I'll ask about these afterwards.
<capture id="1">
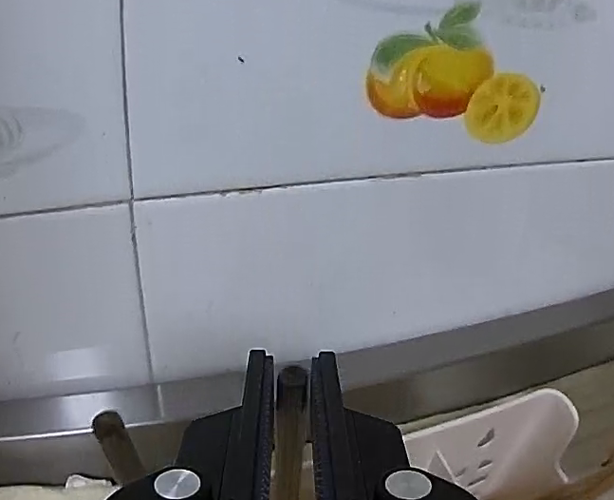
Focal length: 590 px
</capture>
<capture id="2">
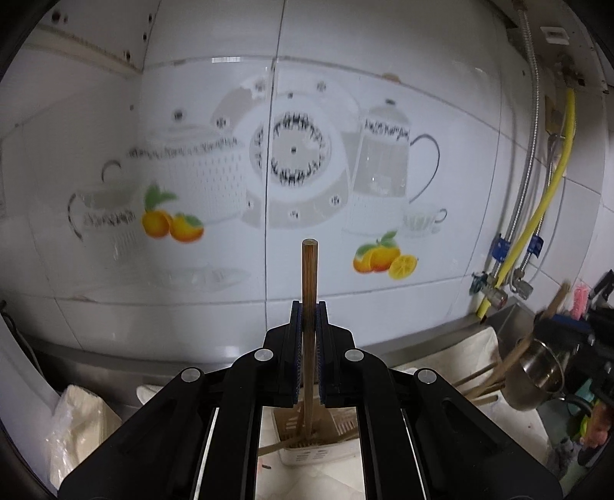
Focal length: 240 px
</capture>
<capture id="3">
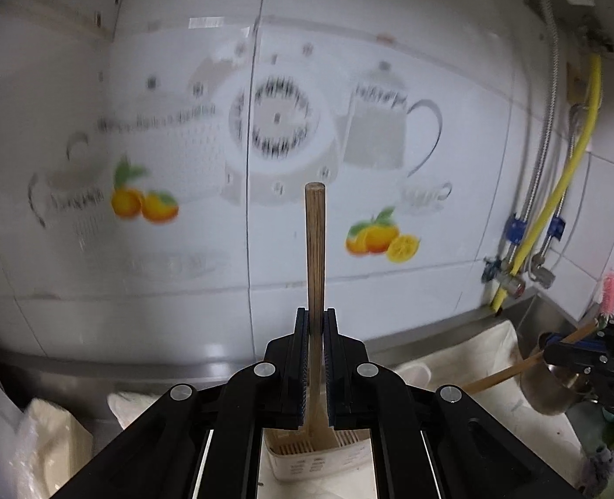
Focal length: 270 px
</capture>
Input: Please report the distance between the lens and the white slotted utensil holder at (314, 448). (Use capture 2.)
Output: around 181 millimeters
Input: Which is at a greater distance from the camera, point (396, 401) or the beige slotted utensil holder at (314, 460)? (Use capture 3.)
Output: the beige slotted utensil holder at (314, 460)
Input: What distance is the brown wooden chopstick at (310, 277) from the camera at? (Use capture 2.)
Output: around 110 millimeters
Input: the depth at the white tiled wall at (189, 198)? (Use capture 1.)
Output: around 245 millimeters
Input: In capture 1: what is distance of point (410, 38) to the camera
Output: around 234 millimeters
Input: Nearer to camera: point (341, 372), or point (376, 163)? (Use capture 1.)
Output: point (376, 163)
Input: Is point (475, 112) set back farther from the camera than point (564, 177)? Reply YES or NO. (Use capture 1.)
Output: NO
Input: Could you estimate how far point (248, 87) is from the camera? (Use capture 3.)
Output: around 183 millimeters
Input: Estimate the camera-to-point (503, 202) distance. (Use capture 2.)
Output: around 304 millimeters
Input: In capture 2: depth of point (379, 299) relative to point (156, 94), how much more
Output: around 169 millimeters
